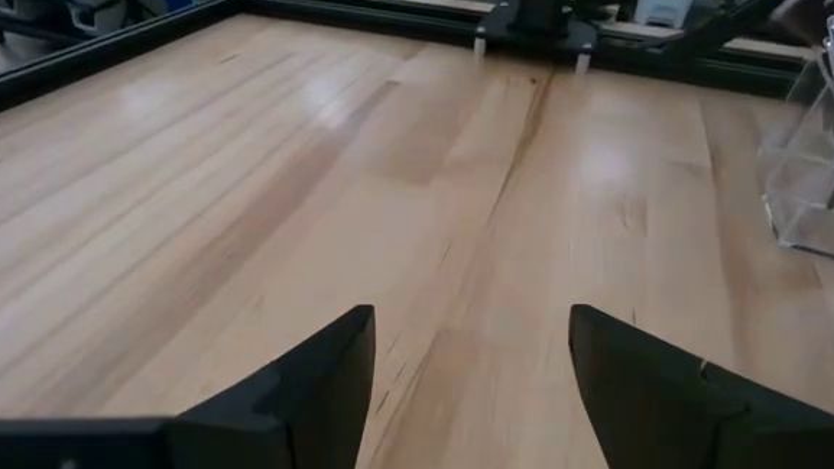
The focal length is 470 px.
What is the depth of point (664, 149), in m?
0.355
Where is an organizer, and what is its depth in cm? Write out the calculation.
Position in the image: (820, 133)
Edge pixels: (825, 62), (825, 255)
Apparent size = 255 - 62 = 193 px
True size ~ 10.9 cm
Depth = focal length * true size / apparent size = 470 * 10.9 / 193 = 26.5 cm
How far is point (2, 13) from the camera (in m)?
2.511
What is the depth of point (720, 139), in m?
0.371
